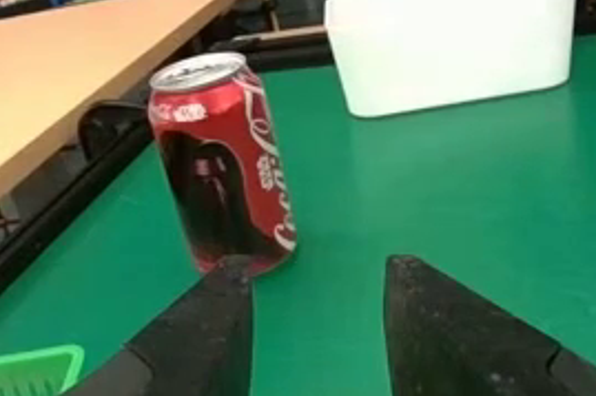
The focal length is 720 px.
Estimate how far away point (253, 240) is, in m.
0.407
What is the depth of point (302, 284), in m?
0.407
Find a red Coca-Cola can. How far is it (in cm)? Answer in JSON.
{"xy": [209, 111], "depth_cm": 37.5}
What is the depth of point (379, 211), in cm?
46.0
